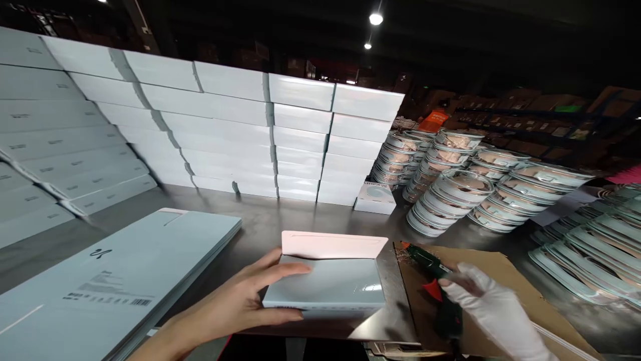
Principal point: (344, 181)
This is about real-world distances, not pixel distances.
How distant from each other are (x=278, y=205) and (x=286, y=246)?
449mm

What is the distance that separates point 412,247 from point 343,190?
0.29 metres

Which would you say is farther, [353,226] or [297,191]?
[353,226]

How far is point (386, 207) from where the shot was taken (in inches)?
22.24

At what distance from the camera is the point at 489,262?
43.1cm

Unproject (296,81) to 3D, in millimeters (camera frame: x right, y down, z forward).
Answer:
(-98, -273, 326)

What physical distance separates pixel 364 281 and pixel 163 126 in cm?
65.2

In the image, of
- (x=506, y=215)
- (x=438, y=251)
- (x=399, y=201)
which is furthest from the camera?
(x=399, y=201)

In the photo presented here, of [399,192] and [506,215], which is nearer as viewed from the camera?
[506,215]

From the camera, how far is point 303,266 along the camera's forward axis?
209mm

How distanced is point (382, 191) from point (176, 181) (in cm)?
75.1

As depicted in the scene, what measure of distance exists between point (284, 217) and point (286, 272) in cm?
50.2

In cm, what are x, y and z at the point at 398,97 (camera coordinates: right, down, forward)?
(10.8, -22.2, 31.5)

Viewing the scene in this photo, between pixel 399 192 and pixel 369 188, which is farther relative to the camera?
pixel 399 192

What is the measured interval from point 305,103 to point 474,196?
492 millimetres

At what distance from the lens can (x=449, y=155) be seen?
51.4 centimetres

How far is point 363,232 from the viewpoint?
65.3 centimetres

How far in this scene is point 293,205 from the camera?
2.037 feet

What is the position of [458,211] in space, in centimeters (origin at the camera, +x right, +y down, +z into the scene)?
(31.0, 10.5, 43.1)

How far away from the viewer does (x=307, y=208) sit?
0.63 m

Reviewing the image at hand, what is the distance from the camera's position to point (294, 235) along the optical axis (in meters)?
0.20

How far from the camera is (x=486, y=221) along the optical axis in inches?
23.50

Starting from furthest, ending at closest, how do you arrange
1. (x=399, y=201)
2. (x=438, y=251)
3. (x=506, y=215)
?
(x=399, y=201), (x=506, y=215), (x=438, y=251)
